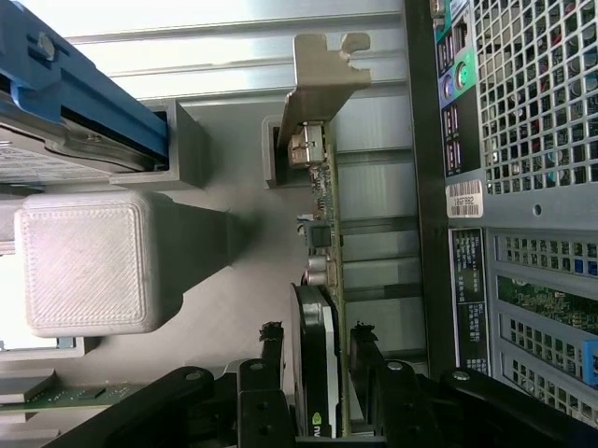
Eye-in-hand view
Q1. the gpu at x=324, y=234 further than 10 cm from cam
A1. yes

Q2. From the camera's point of view, is the spot at x=248, y=72 or the spot at x=123, y=287 farther away? Tell me briefly.
A2. That would be the spot at x=248, y=72.

Q3. Could you tell me how far apart the spot at x=123, y=287 and the gpu at x=324, y=234 really are? Tell me briefly.
A3. I get 8.4 cm.

Q4. Which of the spot at x=21, y=42 and the spot at x=312, y=19 is at the front, depth-wise? Tell me briefly.
A4. The spot at x=21, y=42 sits closer.

Q5. depth from camera for the spot at x=211, y=81
Tell me briefly.
A5. I'd say 21.5 cm.

